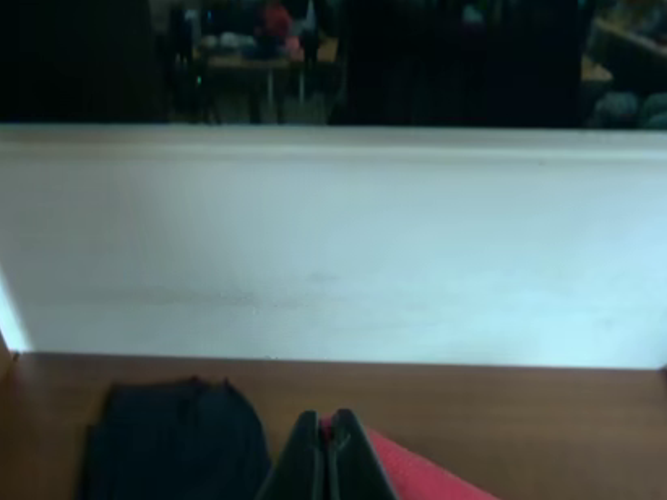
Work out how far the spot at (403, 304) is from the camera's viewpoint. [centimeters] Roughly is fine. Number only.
82

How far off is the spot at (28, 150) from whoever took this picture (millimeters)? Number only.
701

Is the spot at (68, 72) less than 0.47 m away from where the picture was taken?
Nope

